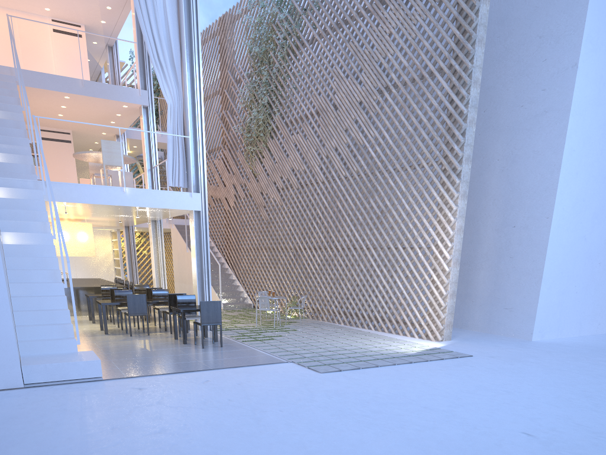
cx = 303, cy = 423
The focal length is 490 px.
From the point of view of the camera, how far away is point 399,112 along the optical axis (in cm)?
487

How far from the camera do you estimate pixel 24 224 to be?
3961 millimetres

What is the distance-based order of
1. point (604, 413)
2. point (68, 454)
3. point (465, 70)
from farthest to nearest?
point (465, 70) → point (604, 413) → point (68, 454)

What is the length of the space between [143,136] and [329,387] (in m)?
5.10

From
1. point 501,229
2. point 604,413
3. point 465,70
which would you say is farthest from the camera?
point 501,229

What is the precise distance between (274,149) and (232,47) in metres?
1.90

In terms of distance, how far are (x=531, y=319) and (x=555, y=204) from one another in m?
1.10

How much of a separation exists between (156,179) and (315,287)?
2514 millimetres

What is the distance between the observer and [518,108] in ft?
16.2

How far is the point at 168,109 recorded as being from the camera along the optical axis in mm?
4712

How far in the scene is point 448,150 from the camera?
4.51 metres

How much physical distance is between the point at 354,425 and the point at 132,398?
4.35 feet

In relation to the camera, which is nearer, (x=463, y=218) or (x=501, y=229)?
(x=463, y=218)

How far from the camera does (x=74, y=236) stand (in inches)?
248

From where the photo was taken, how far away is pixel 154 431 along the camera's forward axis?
234cm

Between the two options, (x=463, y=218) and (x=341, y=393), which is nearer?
(x=341, y=393)

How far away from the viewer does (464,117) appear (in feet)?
14.4

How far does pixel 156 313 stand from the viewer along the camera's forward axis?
689 centimetres

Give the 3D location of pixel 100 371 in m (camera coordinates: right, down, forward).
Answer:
(-1.36, -0.35, 3.27)

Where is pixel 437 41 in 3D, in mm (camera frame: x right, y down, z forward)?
(1216, -3445, 4400)

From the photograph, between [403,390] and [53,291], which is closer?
[403,390]

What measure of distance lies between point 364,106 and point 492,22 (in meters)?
1.49

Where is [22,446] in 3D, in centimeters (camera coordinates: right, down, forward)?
(-123, 10, 212)
